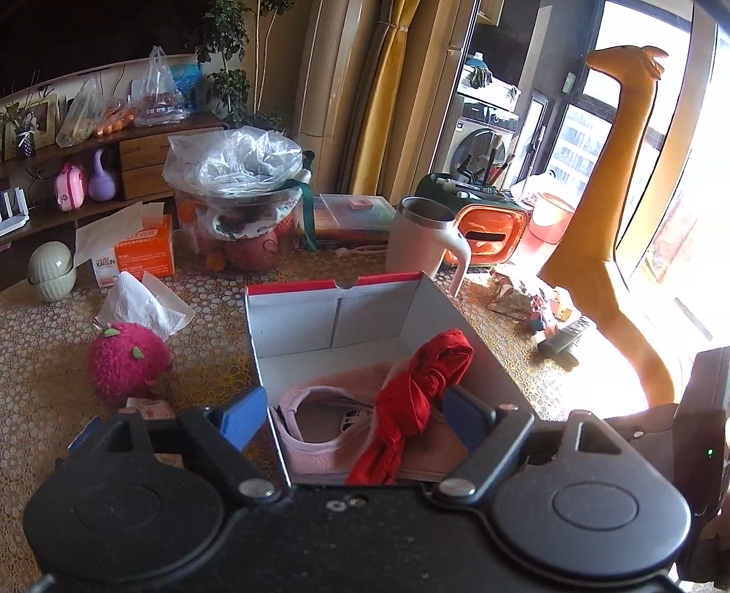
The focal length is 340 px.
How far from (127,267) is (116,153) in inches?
48.90

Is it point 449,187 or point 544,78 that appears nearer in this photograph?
point 449,187

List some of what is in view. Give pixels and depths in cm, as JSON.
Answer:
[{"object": "orange tissue box", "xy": [141, 251], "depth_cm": 41.2}, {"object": "pink fuzzy ball", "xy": [122, 359], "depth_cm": 26.5}, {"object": "knotted red cloth", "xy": [419, 392], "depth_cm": 27.6}, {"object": "bagged fruit basket", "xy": [237, 205], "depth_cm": 43.1}]

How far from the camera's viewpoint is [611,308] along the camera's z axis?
31.36 inches

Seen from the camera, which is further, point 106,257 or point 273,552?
point 106,257

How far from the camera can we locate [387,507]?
5.5cm

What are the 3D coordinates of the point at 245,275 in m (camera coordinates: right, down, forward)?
(-0.174, -0.054, 0.505)

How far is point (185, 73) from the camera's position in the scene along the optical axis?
1.238 meters

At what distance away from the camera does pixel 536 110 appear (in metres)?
2.014

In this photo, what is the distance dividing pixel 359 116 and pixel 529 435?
1.734 metres

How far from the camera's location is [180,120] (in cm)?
127.1

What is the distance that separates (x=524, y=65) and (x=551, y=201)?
107.3cm

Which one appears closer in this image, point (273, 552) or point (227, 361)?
point (273, 552)

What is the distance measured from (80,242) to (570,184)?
3.092 m

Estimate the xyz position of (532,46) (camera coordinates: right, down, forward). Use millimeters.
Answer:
(1154, -1754, 1516)

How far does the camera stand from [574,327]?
0.521 m

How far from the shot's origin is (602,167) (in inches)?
28.97

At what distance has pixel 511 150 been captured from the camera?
2.038 meters
